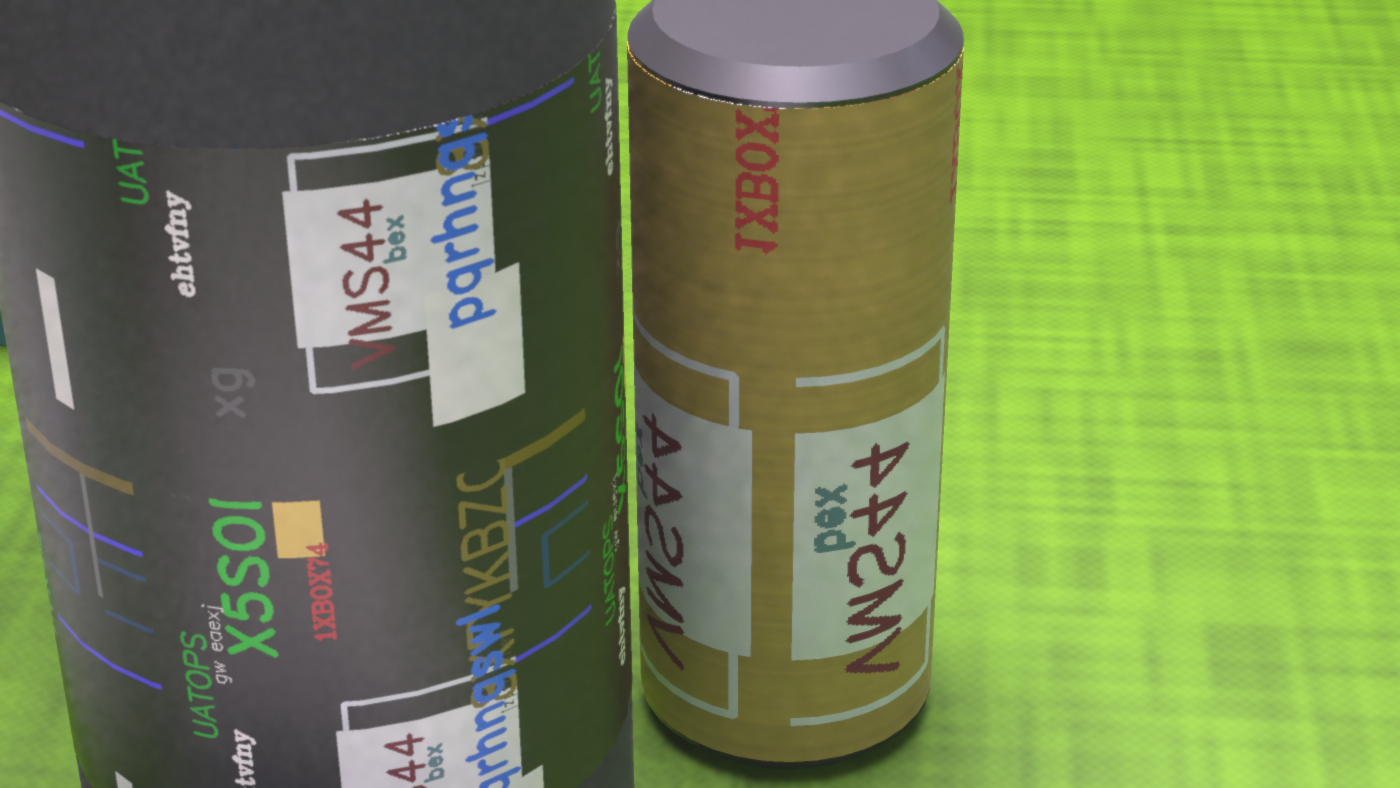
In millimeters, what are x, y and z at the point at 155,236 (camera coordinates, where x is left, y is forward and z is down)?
(67, 313, -19)

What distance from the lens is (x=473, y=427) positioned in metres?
0.335

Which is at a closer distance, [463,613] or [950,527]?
[463,613]

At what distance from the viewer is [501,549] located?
34.7 cm

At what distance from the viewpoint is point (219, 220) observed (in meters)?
0.310

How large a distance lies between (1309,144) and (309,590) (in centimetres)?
40.1

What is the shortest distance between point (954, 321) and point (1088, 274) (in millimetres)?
41

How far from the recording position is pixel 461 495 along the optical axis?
33.9cm

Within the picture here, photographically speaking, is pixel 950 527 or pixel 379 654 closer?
pixel 379 654

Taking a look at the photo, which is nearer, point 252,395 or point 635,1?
point 252,395

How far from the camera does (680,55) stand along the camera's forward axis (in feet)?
1.262

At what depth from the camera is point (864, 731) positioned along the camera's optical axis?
441 millimetres

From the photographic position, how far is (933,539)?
0.437m

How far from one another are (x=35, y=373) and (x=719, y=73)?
4.34 inches

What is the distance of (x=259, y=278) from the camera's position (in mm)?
314

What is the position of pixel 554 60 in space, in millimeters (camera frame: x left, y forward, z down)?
(18, 321, -42)

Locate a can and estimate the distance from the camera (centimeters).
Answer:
(790, 364), 40.0 centimeters
